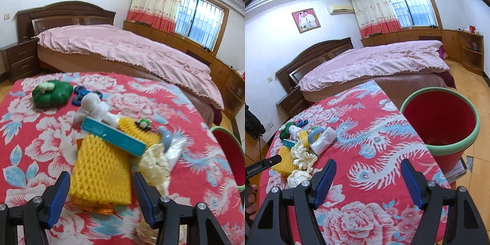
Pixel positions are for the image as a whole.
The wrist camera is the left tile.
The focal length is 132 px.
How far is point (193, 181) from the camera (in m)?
0.185
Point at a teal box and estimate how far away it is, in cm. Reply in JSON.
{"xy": [114, 138], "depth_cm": 16.6}
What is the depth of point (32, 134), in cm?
21.0
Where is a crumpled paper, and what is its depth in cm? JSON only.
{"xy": [156, 167], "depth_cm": 13.9}
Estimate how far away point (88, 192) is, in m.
0.126
